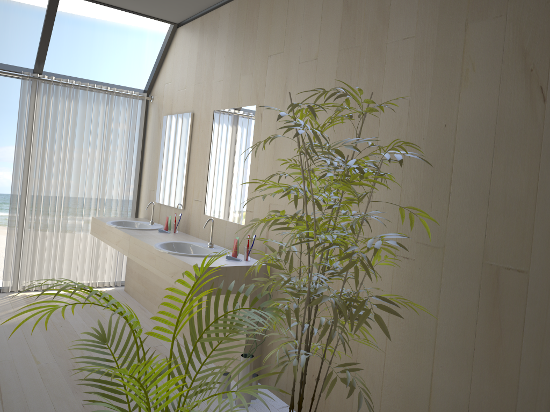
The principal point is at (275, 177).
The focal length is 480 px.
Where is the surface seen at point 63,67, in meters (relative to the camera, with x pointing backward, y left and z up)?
(-13.90, 6.18, 3.22)

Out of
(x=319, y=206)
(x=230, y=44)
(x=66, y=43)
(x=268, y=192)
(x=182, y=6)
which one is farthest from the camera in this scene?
(x=66, y=43)

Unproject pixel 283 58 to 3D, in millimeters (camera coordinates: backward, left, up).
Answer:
(-3152, -59, 792)

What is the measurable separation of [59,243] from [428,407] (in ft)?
12.7

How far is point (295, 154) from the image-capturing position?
297cm

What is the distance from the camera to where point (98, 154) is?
4.87 meters

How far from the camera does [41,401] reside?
261 centimetres

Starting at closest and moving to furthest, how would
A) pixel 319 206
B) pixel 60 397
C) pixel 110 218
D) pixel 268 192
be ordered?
1. pixel 319 206
2. pixel 60 397
3. pixel 268 192
4. pixel 110 218

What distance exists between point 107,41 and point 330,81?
13.2m

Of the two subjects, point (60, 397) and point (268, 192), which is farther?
point (268, 192)

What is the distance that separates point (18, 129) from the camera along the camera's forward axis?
4.45 meters

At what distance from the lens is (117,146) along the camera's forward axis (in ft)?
16.4

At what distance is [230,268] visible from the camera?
293 centimetres

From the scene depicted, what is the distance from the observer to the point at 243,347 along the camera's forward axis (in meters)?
3.04

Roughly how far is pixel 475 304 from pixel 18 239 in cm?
414

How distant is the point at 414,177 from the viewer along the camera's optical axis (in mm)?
2206

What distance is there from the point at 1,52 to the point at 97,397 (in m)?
13.3

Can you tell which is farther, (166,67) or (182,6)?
(166,67)

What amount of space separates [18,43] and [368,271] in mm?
14568

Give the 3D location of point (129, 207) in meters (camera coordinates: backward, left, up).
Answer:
(-5.10, 1.56, -0.32)

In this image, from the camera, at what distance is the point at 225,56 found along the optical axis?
3.83 metres

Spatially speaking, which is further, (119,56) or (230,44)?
(119,56)

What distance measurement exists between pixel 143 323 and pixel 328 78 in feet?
8.68
